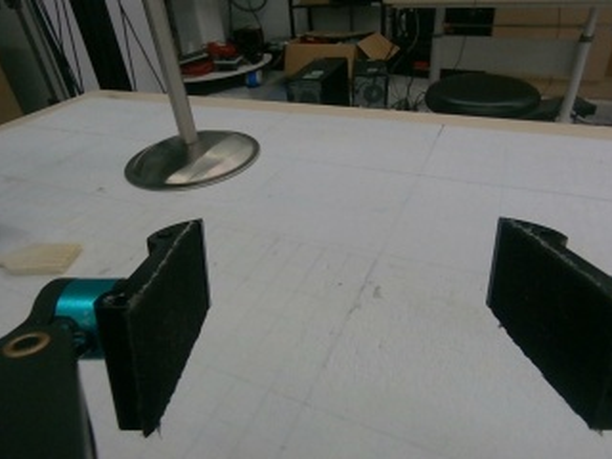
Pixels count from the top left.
**Question:** From where the camera is, is the brush at (x=23, y=259) the more distant one compared to the spot at (x=77, y=113)?
A. No
B. Yes
**Answer:** A

**Question:** From where the camera is, is the spot at (x=27, y=220) the more distant one compared to the spot at (x=513, y=347)?
A. No
B. Yes
**Answer:** B

**Question:** From where the camera is, is the spot at (x=44, y=81) the more distant one compared to the spot at (x=584, y=218)?
A. No
B. Yes
**Answer:** B

**Question:** From where the camera is, is the spot at (x=343, y=46) the more distant one compared to the spot at (x=574, y=236)?
A. No
B. Yes
**Answer:** B

**Question:** Any idea how far the spot at (x=574, y=236) is from the brush at (x=23, y=259)?
A. 824 mm
B. 418 mm
C. 1626 mm
D. 212 mm
**Answer:** B

